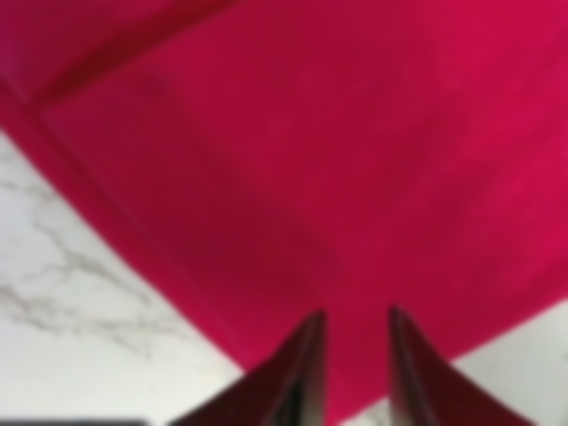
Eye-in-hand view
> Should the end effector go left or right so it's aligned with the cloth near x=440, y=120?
right
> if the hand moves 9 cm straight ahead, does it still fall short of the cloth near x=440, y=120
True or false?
False.
